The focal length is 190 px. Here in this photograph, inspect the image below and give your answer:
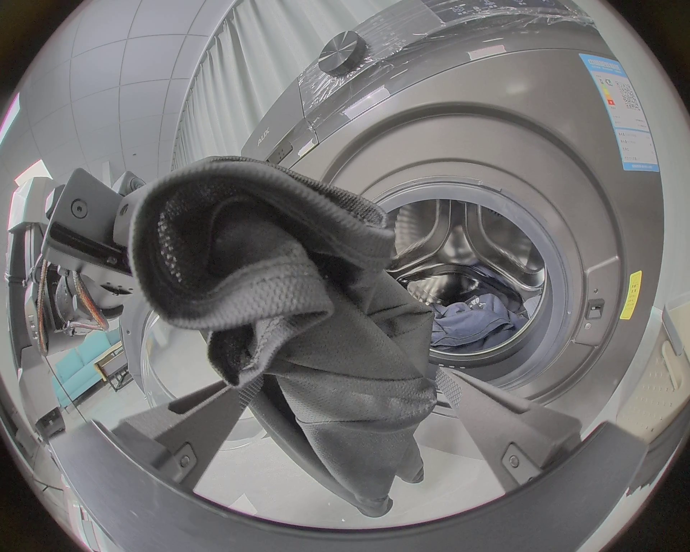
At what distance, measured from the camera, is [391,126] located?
6.25 inches

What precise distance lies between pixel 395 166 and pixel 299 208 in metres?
0.178

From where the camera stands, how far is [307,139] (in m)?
0.213

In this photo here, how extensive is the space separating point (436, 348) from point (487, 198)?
1.067 ft

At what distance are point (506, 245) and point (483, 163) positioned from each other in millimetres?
343

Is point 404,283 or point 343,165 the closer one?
point 343,165

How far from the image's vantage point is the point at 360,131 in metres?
0.173

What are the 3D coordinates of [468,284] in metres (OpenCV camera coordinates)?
(0.366, 0.027, 0.496)

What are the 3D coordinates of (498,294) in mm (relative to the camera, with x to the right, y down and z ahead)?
(394, 50, 400)

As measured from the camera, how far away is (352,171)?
0.213m

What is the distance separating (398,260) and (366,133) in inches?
16.69

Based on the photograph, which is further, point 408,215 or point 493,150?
point 408,215

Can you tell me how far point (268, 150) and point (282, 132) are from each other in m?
0.046

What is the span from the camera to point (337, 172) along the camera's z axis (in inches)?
8.82

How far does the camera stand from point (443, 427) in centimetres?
30.7

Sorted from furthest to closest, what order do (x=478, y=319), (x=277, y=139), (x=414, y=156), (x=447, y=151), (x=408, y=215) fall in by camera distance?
(x=408, y=215) → (x=478, y=319) → (x=277, y=139) → (x=414, y=156) → (x=447, y=151)

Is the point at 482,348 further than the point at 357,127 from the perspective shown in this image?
Yes

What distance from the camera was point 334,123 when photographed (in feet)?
0.599

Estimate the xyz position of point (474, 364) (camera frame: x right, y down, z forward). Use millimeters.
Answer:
(231, 160, 274)

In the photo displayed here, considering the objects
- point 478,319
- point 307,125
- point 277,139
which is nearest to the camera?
point 307,125

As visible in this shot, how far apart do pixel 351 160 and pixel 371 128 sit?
0.047m

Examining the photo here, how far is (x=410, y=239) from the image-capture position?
509mm

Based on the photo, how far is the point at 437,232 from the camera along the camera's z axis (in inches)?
17.14
